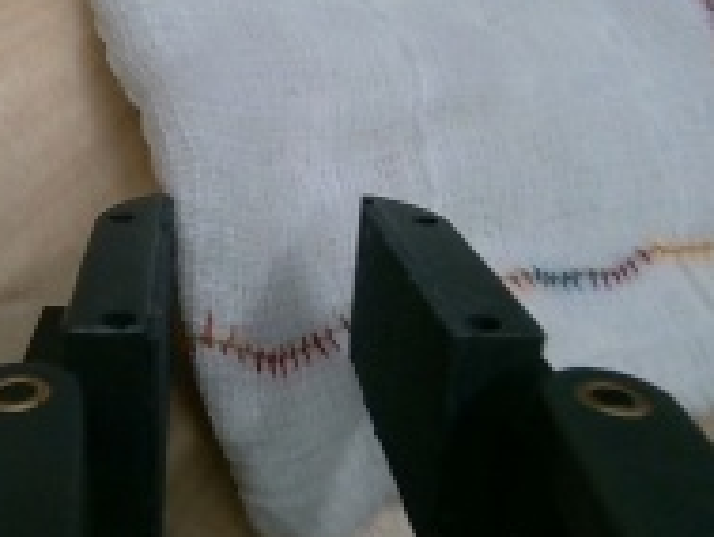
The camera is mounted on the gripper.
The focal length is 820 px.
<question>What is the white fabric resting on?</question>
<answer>The white fabric is lying on a tan surface.</answer>
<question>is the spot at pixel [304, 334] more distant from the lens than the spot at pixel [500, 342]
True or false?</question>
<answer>True.</answer>
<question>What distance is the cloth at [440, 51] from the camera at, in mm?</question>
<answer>191 mm.</answer>
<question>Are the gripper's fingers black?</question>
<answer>Yes, they are black.</answer>
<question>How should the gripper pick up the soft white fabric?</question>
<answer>Pinch a folded edge gently and lift slowly.</answer>
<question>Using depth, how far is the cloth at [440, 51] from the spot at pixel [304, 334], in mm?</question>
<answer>83 mm.</answer>
